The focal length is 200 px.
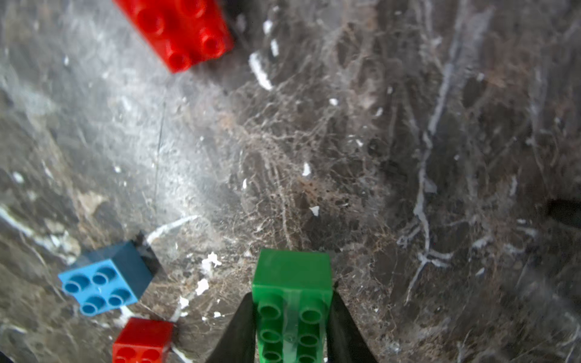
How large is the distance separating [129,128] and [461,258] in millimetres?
257

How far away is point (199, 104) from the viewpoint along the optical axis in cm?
11.3

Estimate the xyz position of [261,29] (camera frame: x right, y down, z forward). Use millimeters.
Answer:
(-13, -75, 104)

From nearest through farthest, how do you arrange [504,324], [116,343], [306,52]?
[306,52], [116,343], [504,324]

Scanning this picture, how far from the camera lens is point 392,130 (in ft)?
0.424

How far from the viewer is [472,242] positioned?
16.7cm

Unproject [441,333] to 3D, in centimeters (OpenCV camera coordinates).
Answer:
(15.4, 13.7, 20.3)

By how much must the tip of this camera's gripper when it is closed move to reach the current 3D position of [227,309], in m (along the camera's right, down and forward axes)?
(-0.049, 0.041, 0.068)

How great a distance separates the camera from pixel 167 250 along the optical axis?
0.140 metres

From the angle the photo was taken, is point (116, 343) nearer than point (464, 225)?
Yes

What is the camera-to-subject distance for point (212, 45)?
0.088 metres

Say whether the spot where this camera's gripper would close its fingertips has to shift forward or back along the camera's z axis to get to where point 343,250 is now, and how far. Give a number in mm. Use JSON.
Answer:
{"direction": "forward", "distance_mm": 60}

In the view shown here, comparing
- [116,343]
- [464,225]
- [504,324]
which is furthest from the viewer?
[504,324]

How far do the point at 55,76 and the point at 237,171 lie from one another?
0.099 metres

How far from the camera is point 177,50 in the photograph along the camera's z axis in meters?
0.084

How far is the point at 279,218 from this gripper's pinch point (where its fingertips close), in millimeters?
55

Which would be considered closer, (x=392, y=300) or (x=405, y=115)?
(x=405, y=115)

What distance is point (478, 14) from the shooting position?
0.370ft

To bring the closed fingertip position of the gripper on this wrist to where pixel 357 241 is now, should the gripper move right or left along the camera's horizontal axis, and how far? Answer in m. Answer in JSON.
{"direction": "right", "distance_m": 0.052}

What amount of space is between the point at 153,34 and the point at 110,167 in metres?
0.080

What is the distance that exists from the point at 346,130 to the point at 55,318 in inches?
9.53

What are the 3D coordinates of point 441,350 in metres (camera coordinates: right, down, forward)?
(0.161, 0.160, 0.212)

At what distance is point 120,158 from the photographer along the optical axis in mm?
118

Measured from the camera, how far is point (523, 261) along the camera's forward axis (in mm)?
181

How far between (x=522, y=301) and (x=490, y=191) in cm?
13.7

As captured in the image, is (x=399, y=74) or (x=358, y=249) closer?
(x=399, y=74)

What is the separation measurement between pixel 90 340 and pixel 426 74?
0.297 meters
